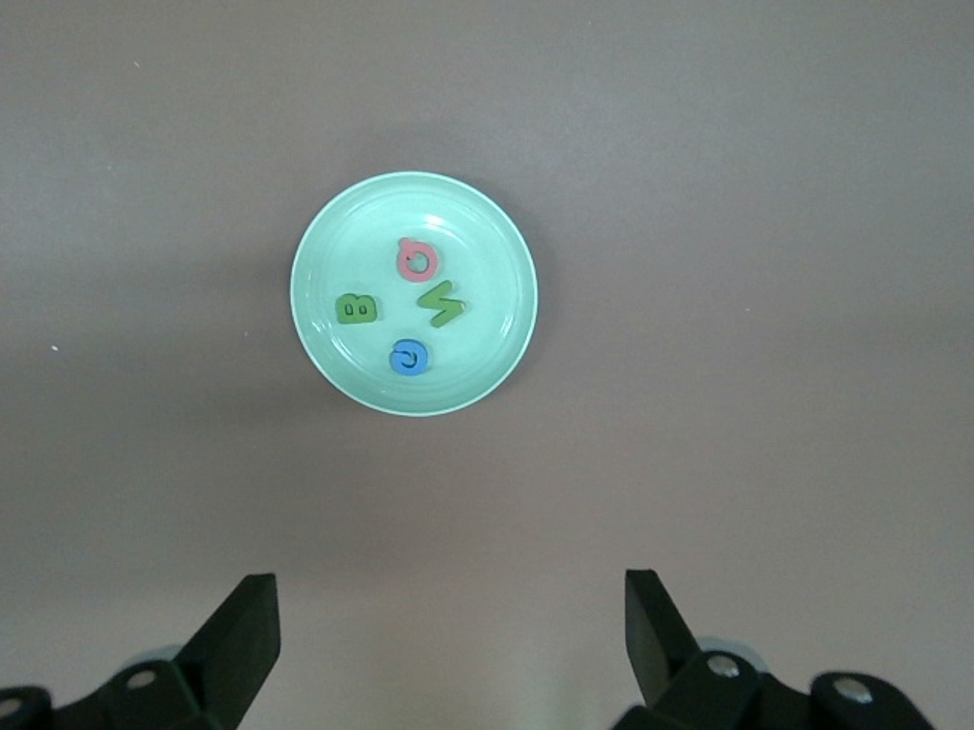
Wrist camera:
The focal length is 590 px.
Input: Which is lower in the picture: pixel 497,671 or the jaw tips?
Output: pixel 497,671
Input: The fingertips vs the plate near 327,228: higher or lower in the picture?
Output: lower
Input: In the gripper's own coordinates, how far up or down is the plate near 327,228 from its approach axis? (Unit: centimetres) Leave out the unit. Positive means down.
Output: -13.4
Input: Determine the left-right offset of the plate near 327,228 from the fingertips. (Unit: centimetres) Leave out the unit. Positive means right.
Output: -11.5
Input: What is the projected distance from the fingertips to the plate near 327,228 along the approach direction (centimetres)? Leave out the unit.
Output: 32.3
